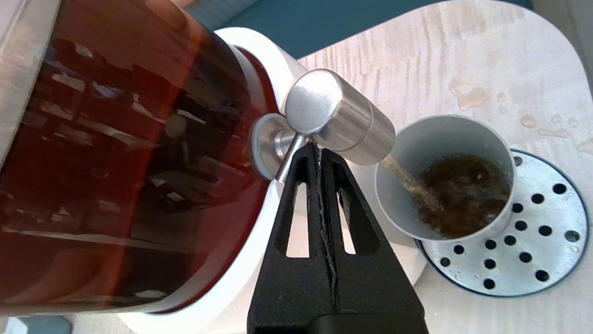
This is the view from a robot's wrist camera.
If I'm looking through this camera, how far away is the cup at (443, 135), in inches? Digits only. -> 9.1
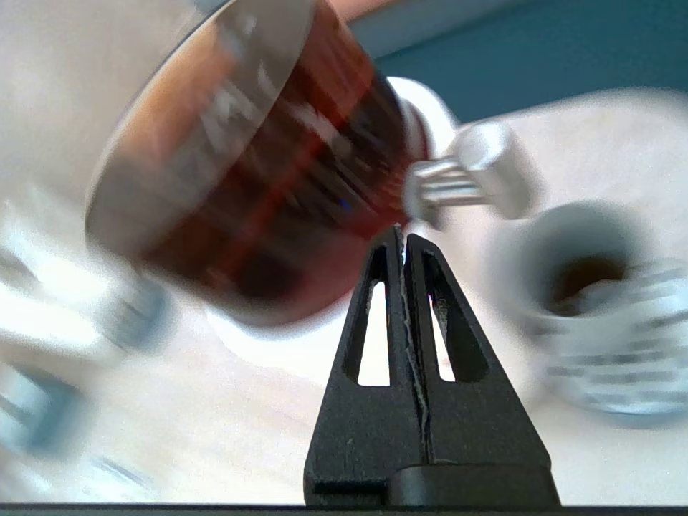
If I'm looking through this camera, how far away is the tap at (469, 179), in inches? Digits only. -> 9.1
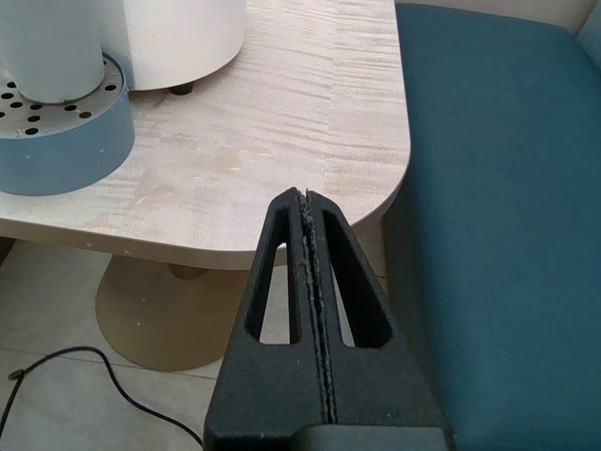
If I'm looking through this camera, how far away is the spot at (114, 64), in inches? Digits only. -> 12.7
